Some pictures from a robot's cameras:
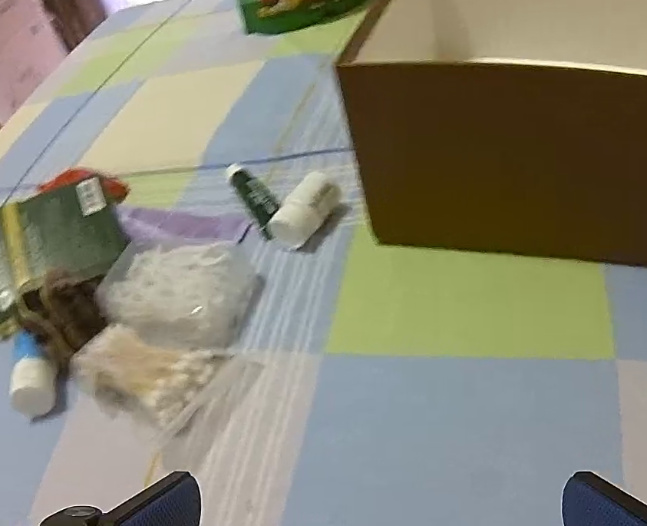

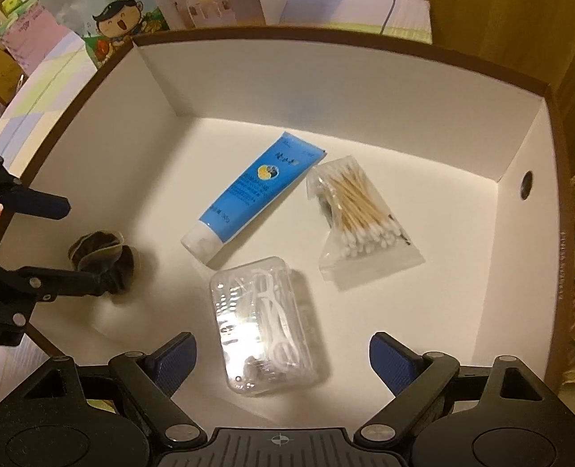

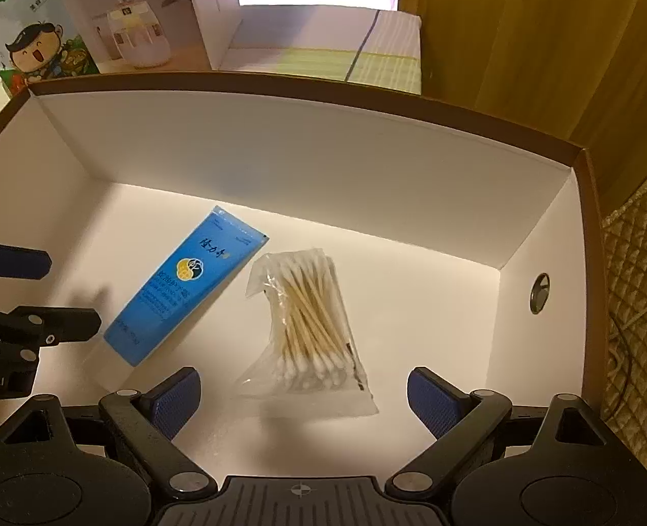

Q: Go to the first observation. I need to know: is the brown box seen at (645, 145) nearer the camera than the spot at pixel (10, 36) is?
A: yep
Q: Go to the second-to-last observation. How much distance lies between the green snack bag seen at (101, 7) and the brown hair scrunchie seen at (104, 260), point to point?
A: 35.0 cm
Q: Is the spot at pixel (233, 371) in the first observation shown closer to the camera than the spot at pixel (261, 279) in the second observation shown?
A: nope
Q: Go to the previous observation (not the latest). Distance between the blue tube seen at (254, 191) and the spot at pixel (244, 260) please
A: 5.4 cm
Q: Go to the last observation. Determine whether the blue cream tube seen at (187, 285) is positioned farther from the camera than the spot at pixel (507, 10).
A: nope
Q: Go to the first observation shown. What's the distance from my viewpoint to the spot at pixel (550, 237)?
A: 29.1 cm
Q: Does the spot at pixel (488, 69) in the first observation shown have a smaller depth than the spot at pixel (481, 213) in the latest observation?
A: nope
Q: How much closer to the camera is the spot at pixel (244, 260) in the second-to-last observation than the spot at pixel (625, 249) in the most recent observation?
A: 20.2 cm
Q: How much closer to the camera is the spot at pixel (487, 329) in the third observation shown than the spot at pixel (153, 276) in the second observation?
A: 4.9 cm
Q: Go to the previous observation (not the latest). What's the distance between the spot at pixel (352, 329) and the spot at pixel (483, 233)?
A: 12.9 cm
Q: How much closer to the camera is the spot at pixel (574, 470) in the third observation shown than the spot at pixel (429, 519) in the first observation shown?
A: 16.7 cm
